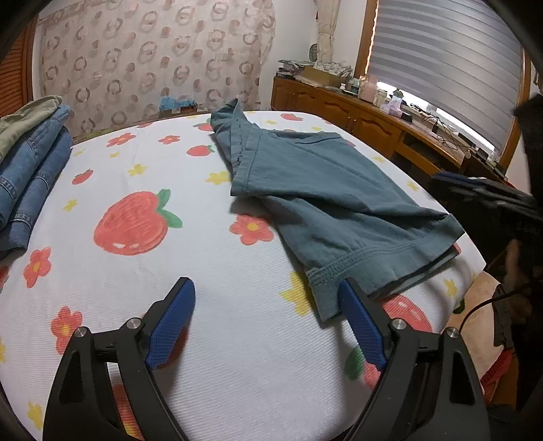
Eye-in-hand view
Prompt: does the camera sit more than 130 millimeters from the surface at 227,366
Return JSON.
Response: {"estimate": false}

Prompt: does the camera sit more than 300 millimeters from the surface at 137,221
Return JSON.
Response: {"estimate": false}

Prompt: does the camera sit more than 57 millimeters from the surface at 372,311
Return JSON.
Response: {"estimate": true}

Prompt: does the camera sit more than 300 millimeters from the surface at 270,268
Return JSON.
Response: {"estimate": false}

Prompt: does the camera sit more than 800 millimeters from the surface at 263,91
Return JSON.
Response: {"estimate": true}

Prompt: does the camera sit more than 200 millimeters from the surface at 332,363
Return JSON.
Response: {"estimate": false}

